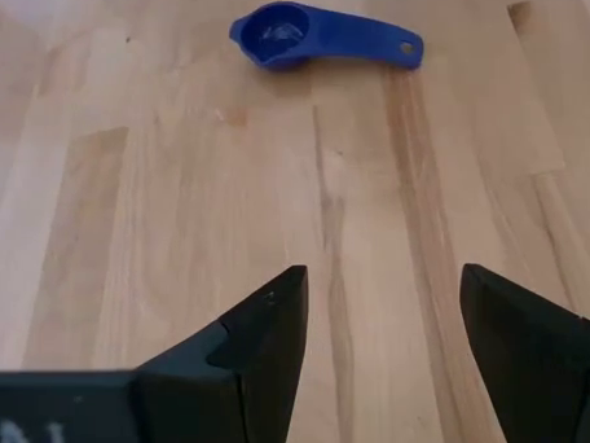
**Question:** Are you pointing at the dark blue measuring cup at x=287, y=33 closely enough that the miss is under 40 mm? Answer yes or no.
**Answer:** no

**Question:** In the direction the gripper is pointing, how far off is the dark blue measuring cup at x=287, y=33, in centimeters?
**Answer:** 21.6

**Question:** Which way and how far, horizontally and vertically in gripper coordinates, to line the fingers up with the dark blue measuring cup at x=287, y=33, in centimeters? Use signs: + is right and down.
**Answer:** -5.2, -7.7

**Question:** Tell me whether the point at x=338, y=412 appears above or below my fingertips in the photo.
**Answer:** below

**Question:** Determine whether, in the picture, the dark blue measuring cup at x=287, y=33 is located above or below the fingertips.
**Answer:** above

